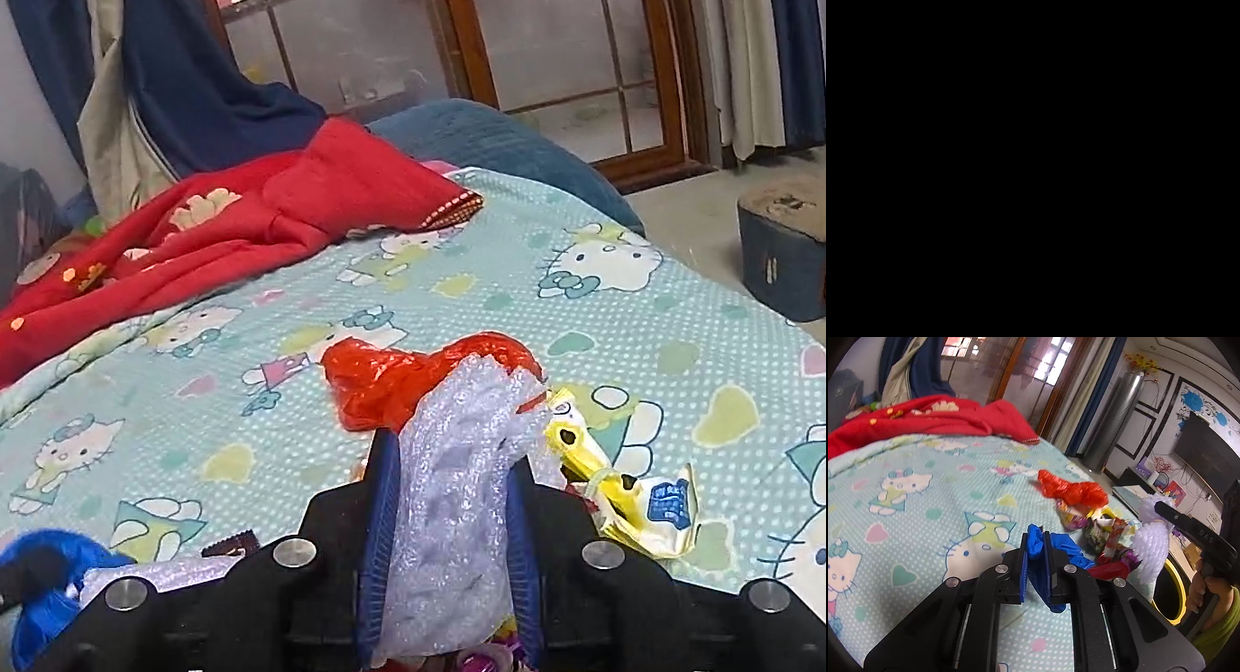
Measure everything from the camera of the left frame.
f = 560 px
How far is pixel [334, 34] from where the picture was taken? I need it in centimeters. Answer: 159.1 centimeters
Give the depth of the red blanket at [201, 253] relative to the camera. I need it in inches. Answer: 21.6 inches
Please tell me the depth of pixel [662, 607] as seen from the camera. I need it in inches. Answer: 2.6 inches
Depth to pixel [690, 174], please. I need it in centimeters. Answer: 183.9 centimeters
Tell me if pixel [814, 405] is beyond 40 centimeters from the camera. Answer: no
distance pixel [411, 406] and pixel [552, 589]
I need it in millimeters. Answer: 198 millimeters
